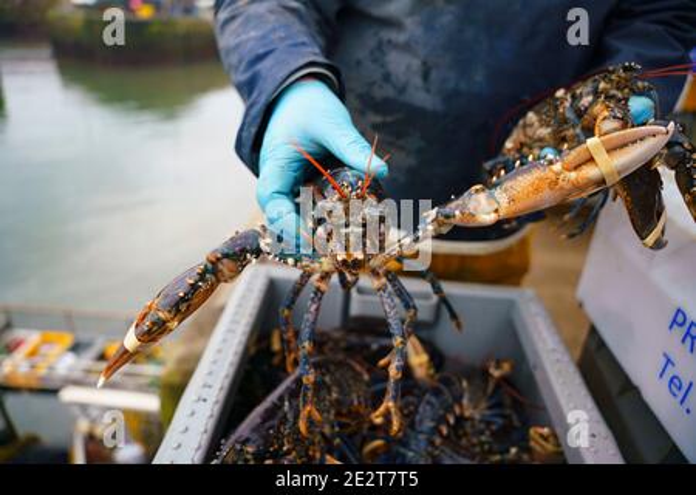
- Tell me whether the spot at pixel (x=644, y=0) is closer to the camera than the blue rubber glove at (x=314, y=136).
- no
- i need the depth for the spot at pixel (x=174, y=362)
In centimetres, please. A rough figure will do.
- 77 cm
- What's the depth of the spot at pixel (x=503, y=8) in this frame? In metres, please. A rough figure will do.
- 0.65 m
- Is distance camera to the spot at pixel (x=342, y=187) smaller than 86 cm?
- yes
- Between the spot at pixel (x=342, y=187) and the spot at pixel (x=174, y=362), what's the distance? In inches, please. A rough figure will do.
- 15 in
